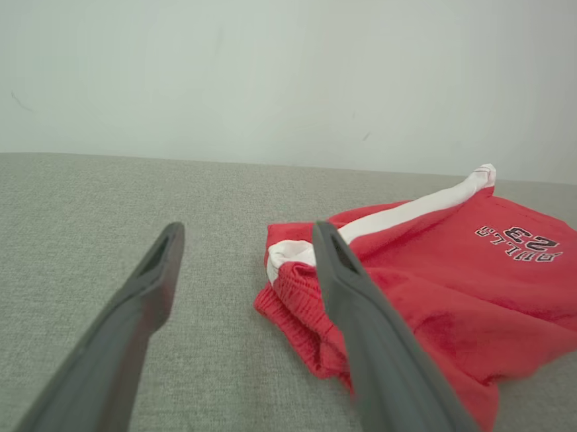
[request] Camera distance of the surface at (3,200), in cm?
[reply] 24 cm
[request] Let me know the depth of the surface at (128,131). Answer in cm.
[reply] 46 cm
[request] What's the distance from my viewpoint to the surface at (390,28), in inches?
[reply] 18 in
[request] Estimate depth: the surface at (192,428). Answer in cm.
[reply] 14 cm
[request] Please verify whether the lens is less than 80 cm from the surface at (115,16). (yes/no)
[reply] yes
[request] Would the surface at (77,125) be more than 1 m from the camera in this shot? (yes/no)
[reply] no
